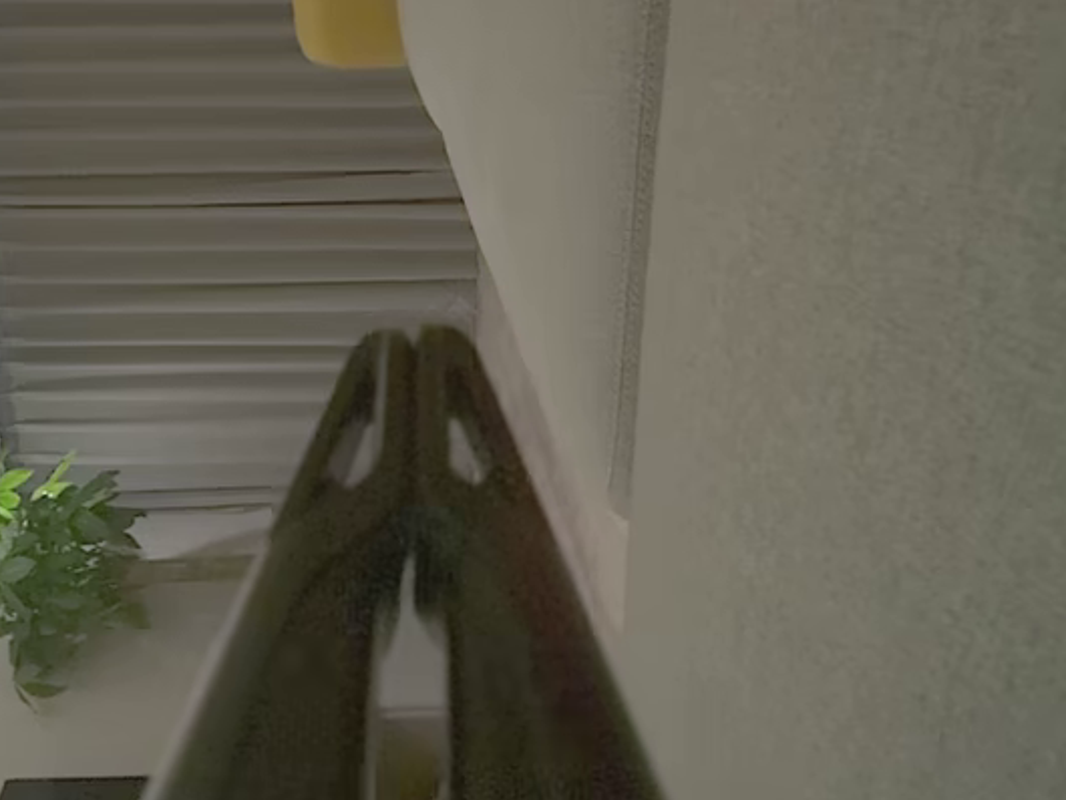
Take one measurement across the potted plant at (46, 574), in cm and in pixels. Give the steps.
Real size: about 71.6 cm
Edges: (38, 483), (58, 691)
Size in pixels = sqrt((58 - 38)^2 + (691 - 483)^2) = 209 px
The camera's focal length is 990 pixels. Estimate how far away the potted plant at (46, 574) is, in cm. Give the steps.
Distance from the camera = focal length * real size / size in pixels = 990 * 71.6 / 209 = 339.2 cm
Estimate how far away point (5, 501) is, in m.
3.544
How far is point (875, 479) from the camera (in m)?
0.212
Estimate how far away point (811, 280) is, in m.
0.239
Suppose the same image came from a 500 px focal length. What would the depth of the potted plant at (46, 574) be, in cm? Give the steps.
Distance from the camera = focal length * real size / size in pixels = 500 * 71.6 / 209 = 171.3 cm
